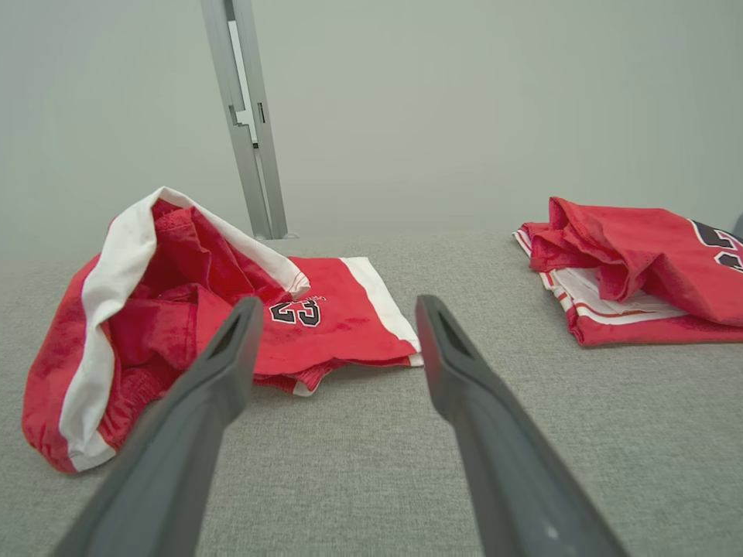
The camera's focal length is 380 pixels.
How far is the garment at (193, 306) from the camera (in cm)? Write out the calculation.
Actual span ≈ 24.4 cm
Endpoints: (37, 356), (350, 257)
Span in pixels = √((350 − 37)² + (356 − 257)²) = 328 px
Depth = focal length × actual span / span in pixels = 380 × 24.4 / 328 = 28.3 cm
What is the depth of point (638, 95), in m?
0.641
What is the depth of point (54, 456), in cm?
20.5
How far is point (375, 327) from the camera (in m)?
0.278
